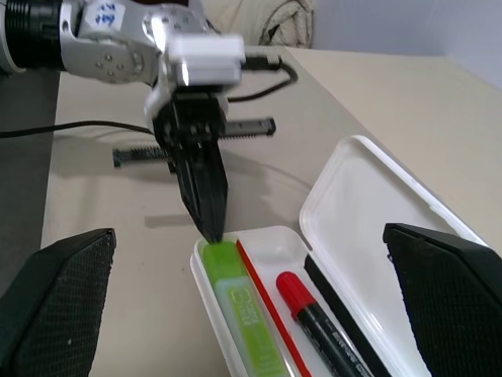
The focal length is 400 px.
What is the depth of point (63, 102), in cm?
48.2
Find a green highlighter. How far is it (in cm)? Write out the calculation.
Pixel: (236, 291)
Opposite edges: (228, 326), (261, 312)
Size in the image = √((261 - 228)² + (326 - 312)²) = 36 px
Physical size ≈ 2.5 cm
Depth = focal length · physical size / size in the image = 400 · 2.5 / 36 = 27.8 cm
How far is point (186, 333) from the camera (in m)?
0.256
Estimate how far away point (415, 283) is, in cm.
8.8
